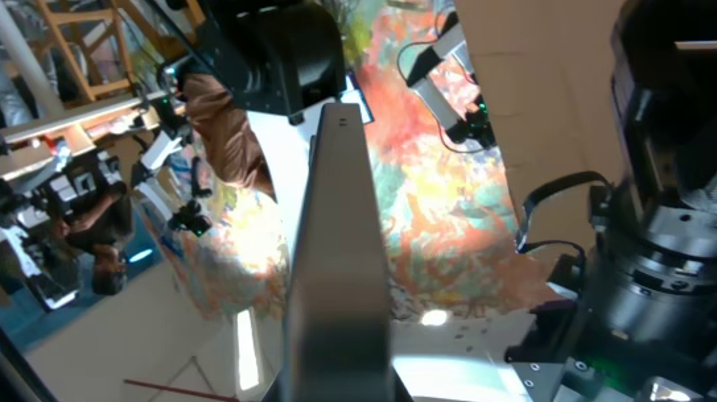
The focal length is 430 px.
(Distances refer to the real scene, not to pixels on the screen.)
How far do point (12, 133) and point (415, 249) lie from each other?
2391 mm

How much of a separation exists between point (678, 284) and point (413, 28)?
7.611 ft

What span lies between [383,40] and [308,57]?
224.8 cm

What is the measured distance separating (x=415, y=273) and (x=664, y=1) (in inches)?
117.78

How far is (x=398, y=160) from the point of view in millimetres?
2707

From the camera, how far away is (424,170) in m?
2.67

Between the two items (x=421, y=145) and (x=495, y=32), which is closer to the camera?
(x=495, y=32)

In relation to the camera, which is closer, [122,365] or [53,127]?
[53,127]

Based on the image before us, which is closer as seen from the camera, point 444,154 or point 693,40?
point 693,40

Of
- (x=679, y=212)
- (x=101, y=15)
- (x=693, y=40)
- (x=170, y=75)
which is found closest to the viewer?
(x=679, y=212)

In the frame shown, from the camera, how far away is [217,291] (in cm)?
380.9

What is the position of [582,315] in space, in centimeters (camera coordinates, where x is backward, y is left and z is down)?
(-24.1, -12.5, 6.4)

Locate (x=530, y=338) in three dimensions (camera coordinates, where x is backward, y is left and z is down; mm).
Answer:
(-282, -112, 90)

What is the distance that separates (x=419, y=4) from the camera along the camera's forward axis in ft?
7.34

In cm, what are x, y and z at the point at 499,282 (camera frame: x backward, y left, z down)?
(-286.1, -93.3, 54.5)

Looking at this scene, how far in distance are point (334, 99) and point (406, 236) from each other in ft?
8.80

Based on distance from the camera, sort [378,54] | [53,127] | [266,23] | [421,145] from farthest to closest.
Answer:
[421,145], [378,54], [53,127], [266,23]

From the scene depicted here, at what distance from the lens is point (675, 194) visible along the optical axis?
143mm

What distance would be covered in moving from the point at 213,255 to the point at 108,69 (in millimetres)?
1853

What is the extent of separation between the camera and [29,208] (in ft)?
3.44

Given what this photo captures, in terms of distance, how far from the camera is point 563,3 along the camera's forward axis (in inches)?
25.96

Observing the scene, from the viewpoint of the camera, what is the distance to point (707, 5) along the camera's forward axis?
185 millimetres

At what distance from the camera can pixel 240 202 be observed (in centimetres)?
324.2
